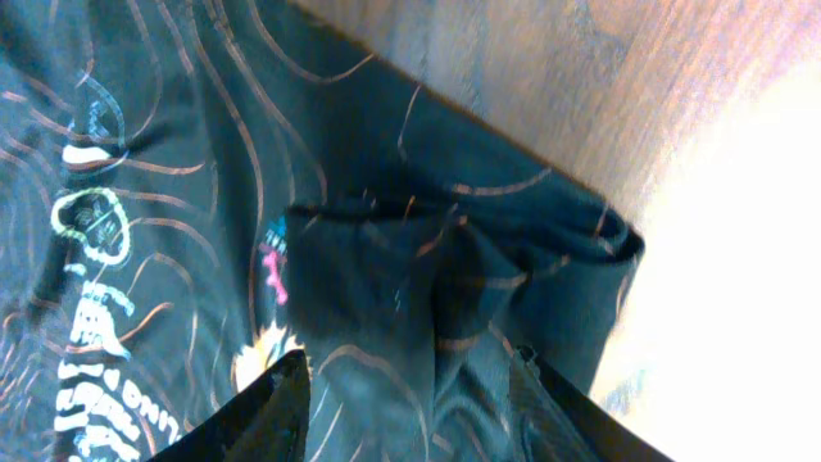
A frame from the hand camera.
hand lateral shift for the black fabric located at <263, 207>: 4.8 centimeters left
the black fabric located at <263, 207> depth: 14.0 centimeters
